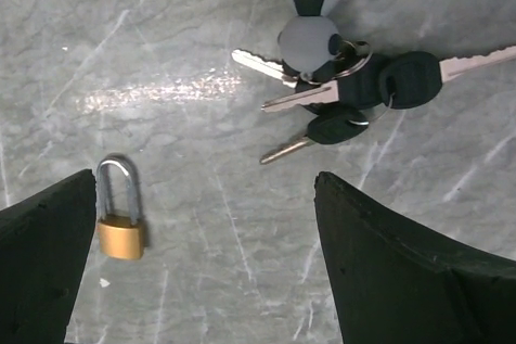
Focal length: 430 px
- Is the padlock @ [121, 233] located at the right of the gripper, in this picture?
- no
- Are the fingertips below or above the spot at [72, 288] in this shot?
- In the shot, the fingertips are above the spot at [72, 288].
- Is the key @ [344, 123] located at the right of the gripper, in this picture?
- yes
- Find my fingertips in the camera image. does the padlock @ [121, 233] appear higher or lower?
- The padlock @ [121, 233] is lower in the camera image.
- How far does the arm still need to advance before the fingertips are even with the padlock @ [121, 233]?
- 1.7 in or so.
